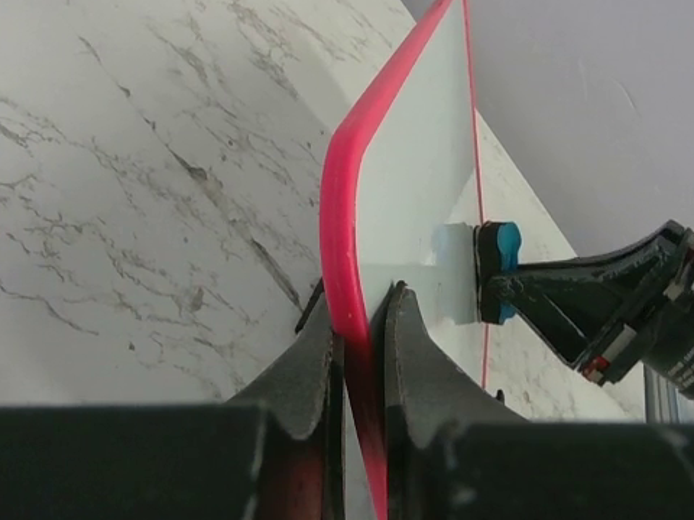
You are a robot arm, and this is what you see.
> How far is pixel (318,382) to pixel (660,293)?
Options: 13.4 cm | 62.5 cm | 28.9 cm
28.9 cm
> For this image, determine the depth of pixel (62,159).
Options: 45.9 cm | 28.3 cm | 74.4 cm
28.3 cm
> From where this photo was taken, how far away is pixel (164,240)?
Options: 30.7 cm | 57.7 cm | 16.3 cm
30.7 cm
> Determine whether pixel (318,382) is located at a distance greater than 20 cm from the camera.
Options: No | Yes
No
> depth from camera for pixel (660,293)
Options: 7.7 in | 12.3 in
12.3 in
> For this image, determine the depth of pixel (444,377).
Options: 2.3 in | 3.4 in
3.4 in
